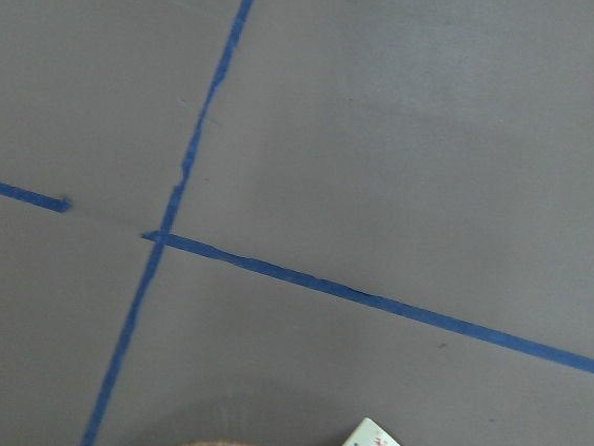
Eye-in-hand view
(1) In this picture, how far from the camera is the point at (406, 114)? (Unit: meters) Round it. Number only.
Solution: 0.41
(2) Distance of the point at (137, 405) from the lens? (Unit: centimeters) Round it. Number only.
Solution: 39
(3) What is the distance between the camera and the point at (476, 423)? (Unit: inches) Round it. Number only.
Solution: 14
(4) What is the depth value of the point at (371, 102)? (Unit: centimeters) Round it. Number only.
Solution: 41
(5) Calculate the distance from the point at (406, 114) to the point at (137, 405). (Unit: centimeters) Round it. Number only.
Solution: 32
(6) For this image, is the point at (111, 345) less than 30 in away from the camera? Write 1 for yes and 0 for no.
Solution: 1
